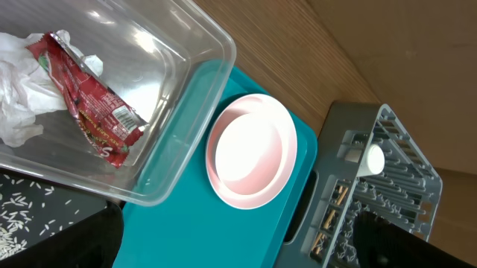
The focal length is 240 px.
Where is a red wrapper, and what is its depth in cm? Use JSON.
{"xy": [106, 117], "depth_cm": 26.1}
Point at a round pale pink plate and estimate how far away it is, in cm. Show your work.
Location: (258, 104)
Opposite edges: (251, 94), (251, 208)
Size in the image = 208 - 94 = 114 px
Real size ~ 18.3 cm
Distance from the camera = focal length * real size / size in the image = 240 * 18.3 / 114 = 38.5 cm
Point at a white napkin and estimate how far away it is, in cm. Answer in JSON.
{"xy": [30, 95], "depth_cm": 21.4}
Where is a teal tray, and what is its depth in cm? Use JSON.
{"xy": [188, 233], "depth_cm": 35.7}
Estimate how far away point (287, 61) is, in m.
0.442
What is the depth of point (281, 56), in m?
0.433
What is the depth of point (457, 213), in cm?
86.6
